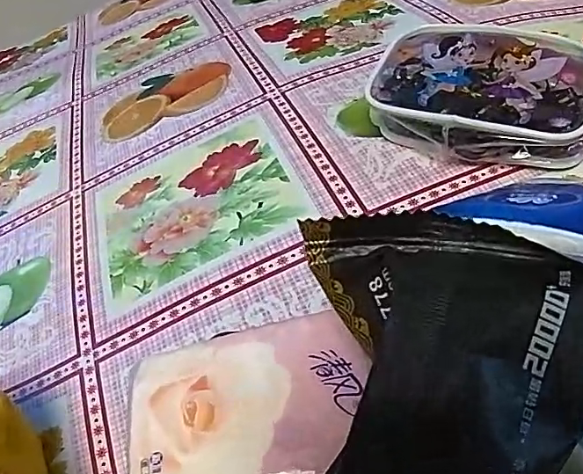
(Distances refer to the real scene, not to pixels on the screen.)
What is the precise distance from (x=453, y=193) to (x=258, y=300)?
88mm

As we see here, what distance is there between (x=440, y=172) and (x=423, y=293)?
133mm

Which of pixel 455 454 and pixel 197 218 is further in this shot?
pixel 197 218

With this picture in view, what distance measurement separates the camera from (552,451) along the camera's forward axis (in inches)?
3.23

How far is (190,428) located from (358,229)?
73 mm

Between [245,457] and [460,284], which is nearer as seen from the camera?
[460,284]

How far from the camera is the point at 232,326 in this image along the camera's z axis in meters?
0.196

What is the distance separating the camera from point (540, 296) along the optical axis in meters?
0.093

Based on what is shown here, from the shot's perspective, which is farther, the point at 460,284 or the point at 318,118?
the point at 318,118

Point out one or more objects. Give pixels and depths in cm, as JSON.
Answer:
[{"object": "blue-and-white pack", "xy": [557, 215], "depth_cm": 11.8}, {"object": "pink tissue pack", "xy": [240, 426], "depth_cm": 13.9}]

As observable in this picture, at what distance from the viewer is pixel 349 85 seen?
288 millimetres

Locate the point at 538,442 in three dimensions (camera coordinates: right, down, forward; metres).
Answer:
(0.043, 0.034, 0.082)

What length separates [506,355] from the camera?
89 mm

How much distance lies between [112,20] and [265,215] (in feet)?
1.268

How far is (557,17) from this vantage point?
0.308 metres

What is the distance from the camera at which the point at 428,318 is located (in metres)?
0.096

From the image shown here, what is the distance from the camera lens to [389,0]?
0.367 metres

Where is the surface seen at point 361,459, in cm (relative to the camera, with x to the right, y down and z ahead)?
(1.2, 3.7, 8.5)
